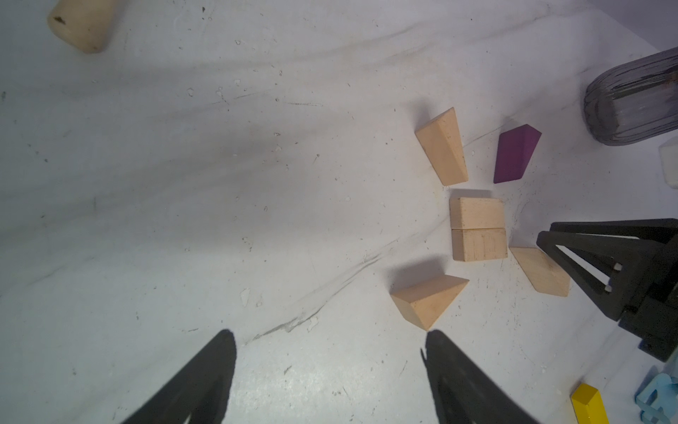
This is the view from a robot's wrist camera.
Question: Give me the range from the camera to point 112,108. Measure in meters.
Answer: 0.154

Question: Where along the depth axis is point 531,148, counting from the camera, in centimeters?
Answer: 25.1

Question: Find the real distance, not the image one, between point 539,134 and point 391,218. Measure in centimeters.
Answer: 19.4

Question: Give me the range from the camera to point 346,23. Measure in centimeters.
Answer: 22.0

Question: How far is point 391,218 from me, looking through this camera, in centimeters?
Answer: 21.9

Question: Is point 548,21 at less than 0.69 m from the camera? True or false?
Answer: true

